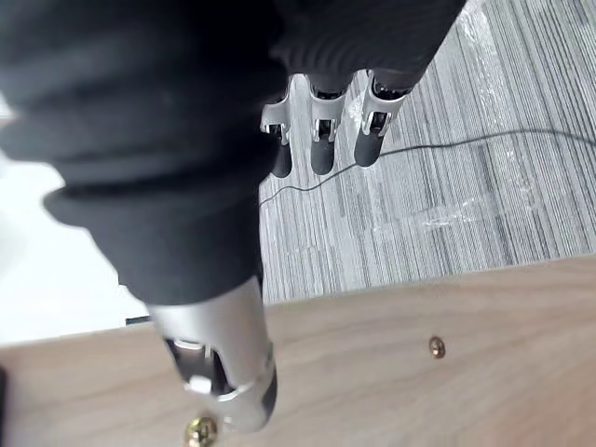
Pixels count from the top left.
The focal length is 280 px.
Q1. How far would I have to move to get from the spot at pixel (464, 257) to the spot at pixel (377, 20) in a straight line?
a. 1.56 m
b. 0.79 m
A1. b. 0.79 m

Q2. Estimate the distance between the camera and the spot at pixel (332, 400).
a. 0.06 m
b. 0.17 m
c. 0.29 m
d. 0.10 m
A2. d. 0.10 m

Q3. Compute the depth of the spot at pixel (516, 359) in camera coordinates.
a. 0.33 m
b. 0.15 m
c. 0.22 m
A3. b. 0.15 m

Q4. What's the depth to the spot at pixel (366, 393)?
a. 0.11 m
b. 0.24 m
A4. a. 0.11 m

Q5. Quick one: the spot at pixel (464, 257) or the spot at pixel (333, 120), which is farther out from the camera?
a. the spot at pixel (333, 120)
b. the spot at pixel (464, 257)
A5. b. the spot at pixel (464, 257)

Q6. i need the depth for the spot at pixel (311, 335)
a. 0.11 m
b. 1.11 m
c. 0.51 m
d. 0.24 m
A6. a. 0.11 m

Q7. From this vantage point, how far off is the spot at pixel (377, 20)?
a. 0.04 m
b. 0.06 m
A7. b. 0.06 m

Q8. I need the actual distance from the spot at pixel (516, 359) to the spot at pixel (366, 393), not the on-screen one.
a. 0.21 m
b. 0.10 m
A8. b. 0.10 m

